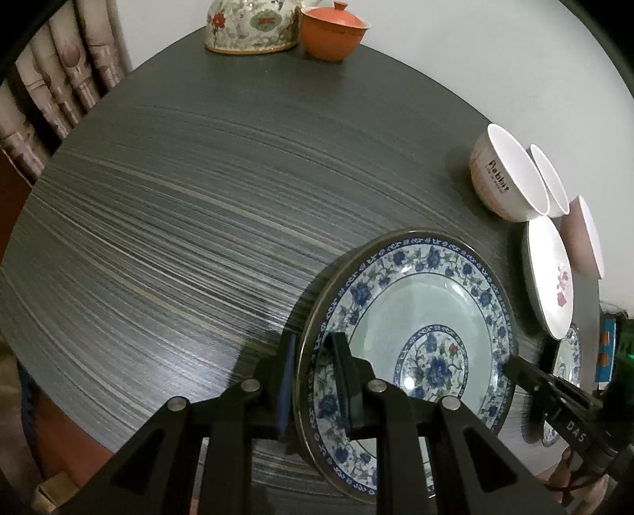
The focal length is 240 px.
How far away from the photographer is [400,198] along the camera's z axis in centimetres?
18.4

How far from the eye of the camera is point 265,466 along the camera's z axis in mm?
119

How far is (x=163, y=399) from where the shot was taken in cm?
11.5

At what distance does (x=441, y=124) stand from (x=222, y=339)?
0.325 m

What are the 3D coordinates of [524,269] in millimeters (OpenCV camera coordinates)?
(224, -2, 188)

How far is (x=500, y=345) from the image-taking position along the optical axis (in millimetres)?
155

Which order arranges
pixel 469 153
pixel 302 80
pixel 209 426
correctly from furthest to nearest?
pixel 469 153 > pixel 302 80 > pixel 209 426

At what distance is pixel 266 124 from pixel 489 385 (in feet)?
0.957

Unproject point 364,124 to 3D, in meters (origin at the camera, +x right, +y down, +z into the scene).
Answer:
(0.046, -0.140, 0.199)

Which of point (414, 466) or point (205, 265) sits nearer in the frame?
point (414, 466)

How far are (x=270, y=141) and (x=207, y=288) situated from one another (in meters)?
0.123

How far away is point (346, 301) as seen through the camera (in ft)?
0.428

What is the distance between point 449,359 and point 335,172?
166 mm

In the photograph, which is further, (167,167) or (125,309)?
(167,167)

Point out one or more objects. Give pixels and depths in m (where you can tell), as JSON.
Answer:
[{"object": "teapot", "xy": [249, 23]}, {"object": "orange lidded cup", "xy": [333, 35]}, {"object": "blue-patterned plate", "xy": [416, 340], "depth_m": 0.147}, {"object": "dark round table", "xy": [178, 218], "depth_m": 0.144}]

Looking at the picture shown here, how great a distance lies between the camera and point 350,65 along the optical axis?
9.08 inches

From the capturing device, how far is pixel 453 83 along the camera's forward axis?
0.266 m

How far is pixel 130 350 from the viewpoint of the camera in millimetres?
117
